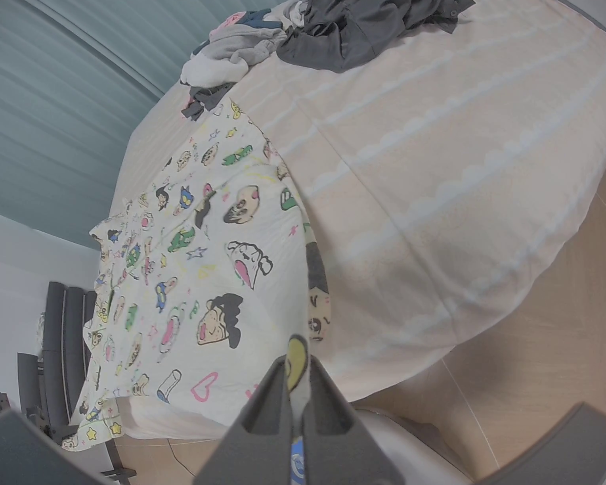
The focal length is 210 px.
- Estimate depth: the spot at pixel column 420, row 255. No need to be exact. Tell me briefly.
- 141 millimetres or so.
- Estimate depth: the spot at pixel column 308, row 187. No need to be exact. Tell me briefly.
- 202 millimetres or so.
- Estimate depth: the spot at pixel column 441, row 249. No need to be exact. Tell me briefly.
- 137 millimetres or so.
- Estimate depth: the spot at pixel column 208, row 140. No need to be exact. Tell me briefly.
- 313 millimetres or so.
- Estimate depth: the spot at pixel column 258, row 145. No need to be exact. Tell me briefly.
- 249 millimetres or so.
